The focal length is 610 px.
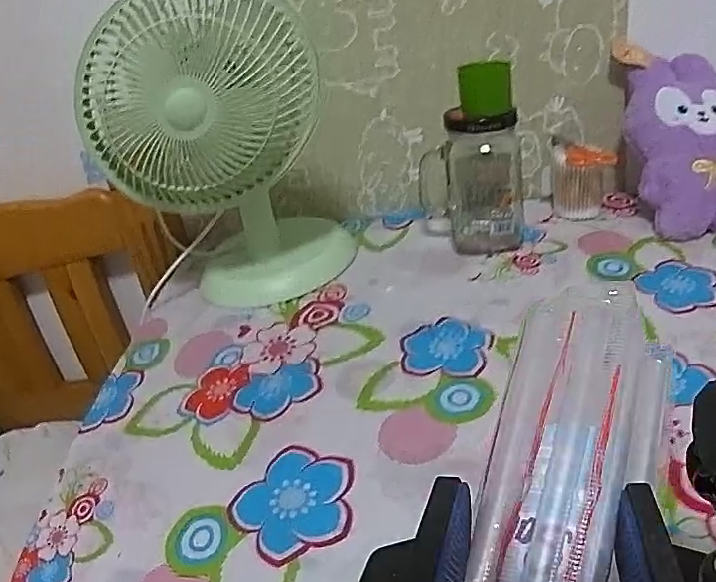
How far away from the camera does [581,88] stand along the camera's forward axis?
2.111ft

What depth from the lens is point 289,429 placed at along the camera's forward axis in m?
0.432

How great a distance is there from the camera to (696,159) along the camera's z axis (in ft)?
1.766

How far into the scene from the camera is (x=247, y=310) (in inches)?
23.51

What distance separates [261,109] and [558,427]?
0.416m

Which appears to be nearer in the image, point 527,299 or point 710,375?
point 710,375

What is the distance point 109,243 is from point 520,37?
553mm

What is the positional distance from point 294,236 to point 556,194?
292 millimetres

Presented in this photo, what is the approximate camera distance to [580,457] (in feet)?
0.376

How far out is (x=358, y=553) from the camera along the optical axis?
32.6 cm

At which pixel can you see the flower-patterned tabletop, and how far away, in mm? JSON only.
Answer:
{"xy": [333, 399], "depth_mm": 452}

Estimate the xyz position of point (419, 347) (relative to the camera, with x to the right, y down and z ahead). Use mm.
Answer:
(49, 45, 487)

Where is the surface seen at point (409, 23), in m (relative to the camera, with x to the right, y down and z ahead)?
(0.042, -0.294, 0.631)

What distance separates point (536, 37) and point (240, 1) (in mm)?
349

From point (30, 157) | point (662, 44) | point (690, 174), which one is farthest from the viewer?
point (30, 157)

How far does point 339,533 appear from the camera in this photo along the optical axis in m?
0.341

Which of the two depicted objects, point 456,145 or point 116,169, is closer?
point 116,169

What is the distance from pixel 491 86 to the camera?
53.0 centimetres
